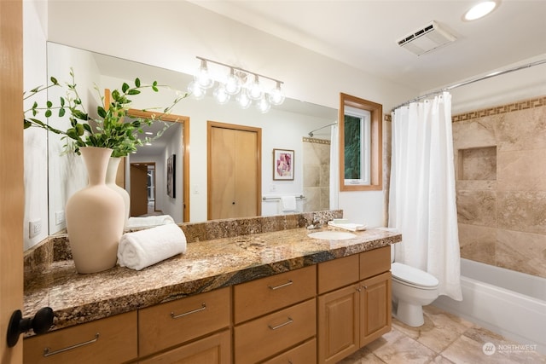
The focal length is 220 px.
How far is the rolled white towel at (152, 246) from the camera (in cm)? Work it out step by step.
Endpoints: (117, 255), (186, 240)
Real size ≈ 32.3 cm
Size in the image = √((186 − 117)² + (255 − 240)²) = 71 px
Depth = focal length × real size ÷ size in the image = 220 × 32.3 ÷ 71 = 100.1 cm
